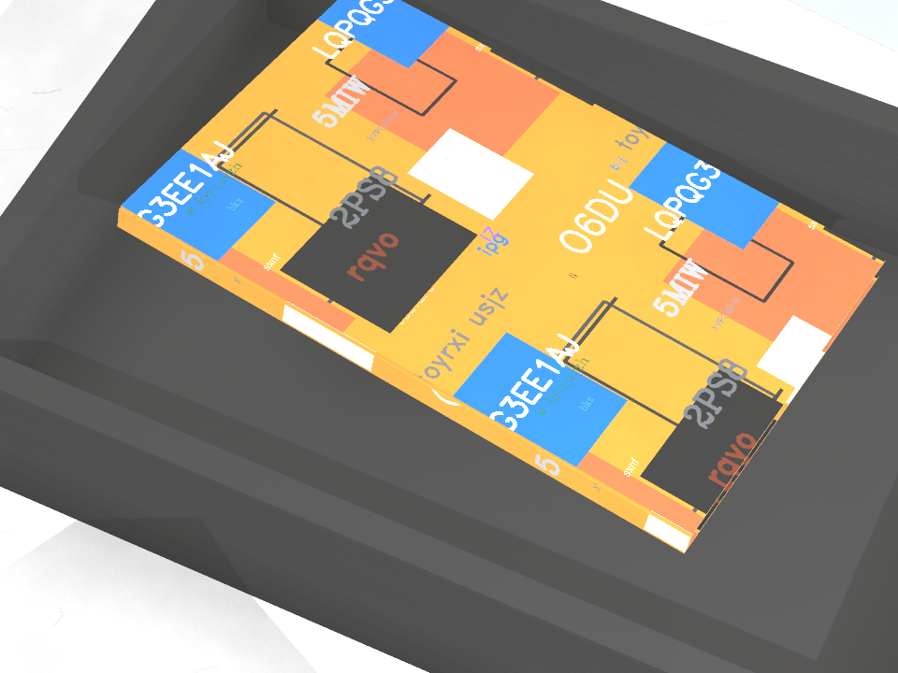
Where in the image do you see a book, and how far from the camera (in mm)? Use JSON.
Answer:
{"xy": [511, 258], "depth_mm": 917}

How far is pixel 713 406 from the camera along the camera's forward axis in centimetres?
88.6

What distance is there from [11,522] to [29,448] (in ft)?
0.141

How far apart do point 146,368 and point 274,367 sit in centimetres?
5.0

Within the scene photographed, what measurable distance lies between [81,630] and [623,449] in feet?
0.694

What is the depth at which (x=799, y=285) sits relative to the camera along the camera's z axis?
3.055 feet

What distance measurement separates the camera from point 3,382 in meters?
0.889

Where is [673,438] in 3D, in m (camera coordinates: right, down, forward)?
(0.078, 0.035, 0.874)

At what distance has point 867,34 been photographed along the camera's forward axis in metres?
2.106

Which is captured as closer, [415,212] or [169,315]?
[415,212]

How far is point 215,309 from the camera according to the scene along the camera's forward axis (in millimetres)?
996

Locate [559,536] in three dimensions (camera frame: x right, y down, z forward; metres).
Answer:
(0.041, 0.075, 0.940)

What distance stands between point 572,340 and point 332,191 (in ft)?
0.349

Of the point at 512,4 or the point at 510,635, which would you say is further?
the point at 512,4

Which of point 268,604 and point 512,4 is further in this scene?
point 512,4

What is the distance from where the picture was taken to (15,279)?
933 mm

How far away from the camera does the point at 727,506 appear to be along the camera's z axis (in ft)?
3.114

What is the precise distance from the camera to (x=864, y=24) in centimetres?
211.1
